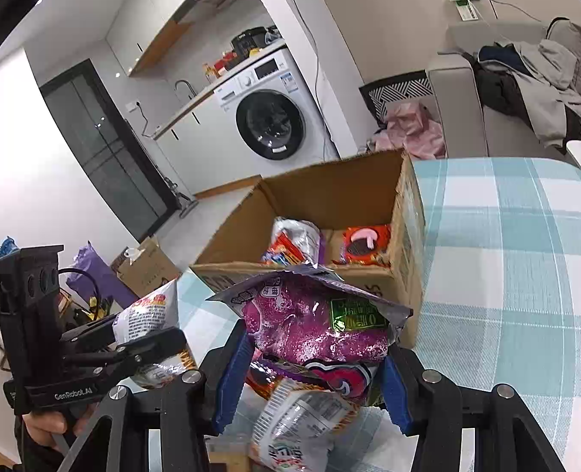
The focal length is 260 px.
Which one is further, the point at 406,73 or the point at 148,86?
the point at 148,86

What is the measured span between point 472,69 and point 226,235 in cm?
110.9

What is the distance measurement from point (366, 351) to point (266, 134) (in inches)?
72.04

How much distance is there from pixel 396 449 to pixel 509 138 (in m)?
1.222

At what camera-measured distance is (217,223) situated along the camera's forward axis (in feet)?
6.973

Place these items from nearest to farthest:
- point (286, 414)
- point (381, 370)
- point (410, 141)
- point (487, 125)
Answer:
point (381, 370), point (286, 414), point (487, 125), point (410, 141)

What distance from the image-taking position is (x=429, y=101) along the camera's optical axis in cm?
156.6

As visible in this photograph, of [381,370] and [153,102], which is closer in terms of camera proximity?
[381,370]

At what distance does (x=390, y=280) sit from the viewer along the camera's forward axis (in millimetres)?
146

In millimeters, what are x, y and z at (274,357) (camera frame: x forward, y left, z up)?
(104, 8, -51)

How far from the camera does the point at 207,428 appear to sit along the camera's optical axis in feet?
0.189

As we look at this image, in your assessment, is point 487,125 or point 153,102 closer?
point 487,125

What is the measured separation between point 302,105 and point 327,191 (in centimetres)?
126.6

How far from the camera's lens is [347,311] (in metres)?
0.099

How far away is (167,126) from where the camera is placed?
2349 mm

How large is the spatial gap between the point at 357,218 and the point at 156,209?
2885 mm

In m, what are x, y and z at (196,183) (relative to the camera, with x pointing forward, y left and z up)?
(2.804, 1.067, 0.602)

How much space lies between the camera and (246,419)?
0.714 feet

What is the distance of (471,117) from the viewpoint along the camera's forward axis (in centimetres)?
82.9

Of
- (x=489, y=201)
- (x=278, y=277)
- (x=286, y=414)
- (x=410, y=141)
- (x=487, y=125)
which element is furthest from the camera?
(x=410, y=141)

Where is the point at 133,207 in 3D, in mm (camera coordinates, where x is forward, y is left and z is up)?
(2494, 1718, 350)

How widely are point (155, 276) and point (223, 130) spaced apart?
4.233ft

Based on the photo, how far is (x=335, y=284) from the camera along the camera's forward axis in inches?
3.98
